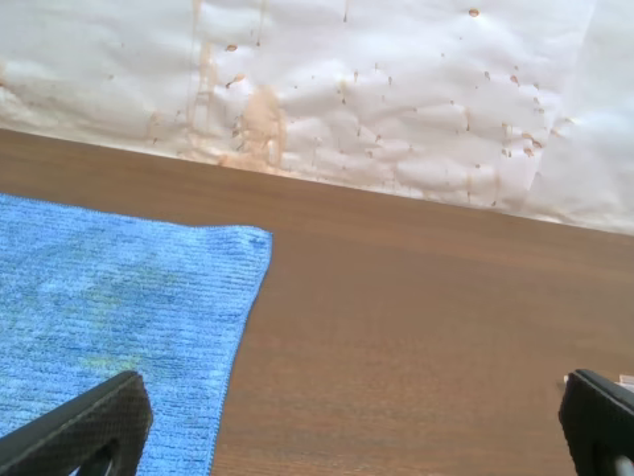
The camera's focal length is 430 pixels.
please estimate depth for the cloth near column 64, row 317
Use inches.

12.9 inches

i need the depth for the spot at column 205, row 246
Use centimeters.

42.8 centimeters

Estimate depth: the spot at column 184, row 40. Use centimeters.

55.1 centimeters

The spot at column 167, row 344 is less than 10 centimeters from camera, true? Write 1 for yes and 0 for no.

0

